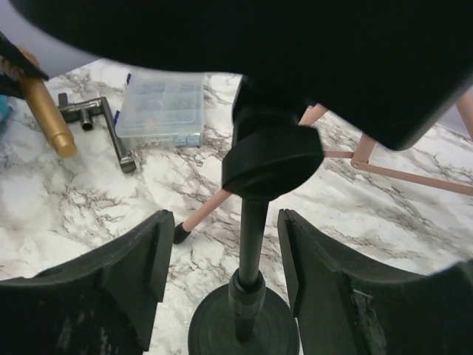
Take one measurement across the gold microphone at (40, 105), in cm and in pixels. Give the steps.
True size ≈ 3.1 cm
Endpoints: (31, 111), (51, 99)
Size in pixels = sqrt((51 - 31)^2 + (111 - 99)^2) = 23 px
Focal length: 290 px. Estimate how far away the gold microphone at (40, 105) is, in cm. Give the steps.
Depth = focal length * true size / size in pixels = 290 * 3.1 / 23 = 39.1 cm
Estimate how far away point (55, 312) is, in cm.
5.2
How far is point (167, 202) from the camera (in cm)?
40.1
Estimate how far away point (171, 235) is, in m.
0.139
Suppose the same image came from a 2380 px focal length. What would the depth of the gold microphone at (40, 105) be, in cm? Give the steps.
Depth = focal length * true size / size in pixels = 2380 * 3.1 / 23 = 320.8 cm
